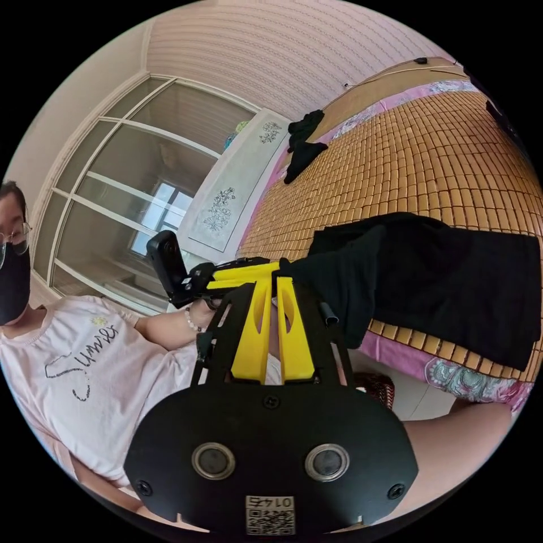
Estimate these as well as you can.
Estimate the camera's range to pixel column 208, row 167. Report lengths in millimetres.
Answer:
1274 mm.
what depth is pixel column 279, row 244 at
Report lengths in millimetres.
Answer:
About 667 mm from the camera.
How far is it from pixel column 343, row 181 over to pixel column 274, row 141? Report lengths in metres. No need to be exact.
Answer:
The distance is about 1.36 m.
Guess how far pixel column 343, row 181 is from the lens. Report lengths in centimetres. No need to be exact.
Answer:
It's roughly 44 cm from the lens.
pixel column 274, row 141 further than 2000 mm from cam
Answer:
no
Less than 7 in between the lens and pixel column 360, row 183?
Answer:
no
